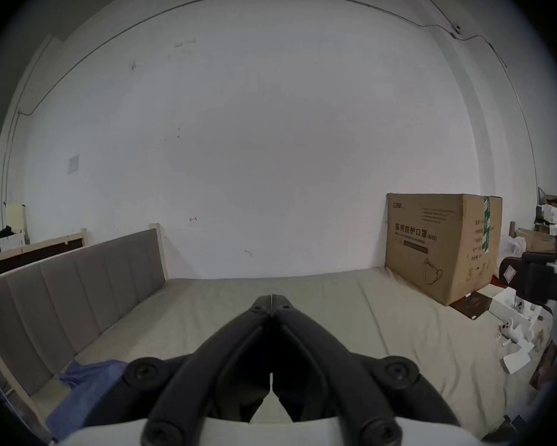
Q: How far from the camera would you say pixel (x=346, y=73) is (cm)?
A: 96 centimetres
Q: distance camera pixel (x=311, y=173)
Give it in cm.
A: 105 centimetres
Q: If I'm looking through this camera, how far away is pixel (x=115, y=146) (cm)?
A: 95 centimetres
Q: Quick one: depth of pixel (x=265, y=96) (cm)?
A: 98 centimetres
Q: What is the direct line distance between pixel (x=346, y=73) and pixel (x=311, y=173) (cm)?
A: 83 centimetres
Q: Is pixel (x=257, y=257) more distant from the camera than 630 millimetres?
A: Yes
